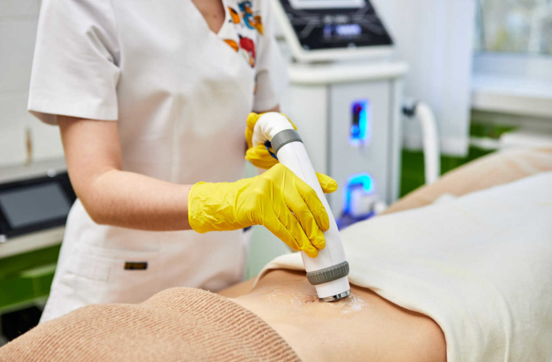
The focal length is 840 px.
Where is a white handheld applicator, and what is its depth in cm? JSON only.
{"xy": [302, 166], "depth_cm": 114.9}
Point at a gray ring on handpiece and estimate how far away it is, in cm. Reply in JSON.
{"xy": [328, 273], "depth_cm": 113.0}
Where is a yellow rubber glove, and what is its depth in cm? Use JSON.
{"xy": [262, 208], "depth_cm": 110.2}
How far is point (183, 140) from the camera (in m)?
1.381
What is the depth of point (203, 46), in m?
1.367
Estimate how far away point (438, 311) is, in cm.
114.6
